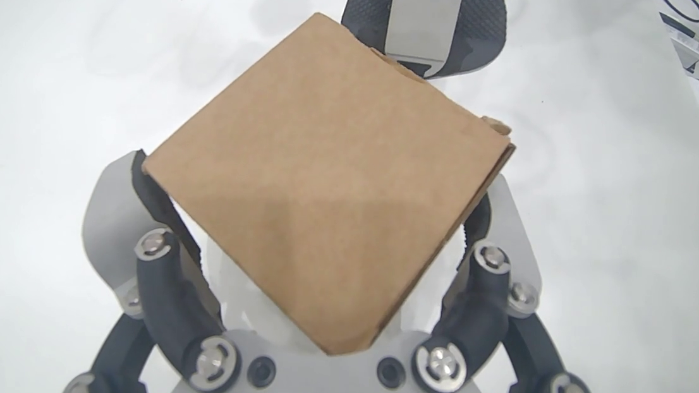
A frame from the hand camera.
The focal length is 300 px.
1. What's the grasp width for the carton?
0.083 m.
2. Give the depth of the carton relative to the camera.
0.085 m.
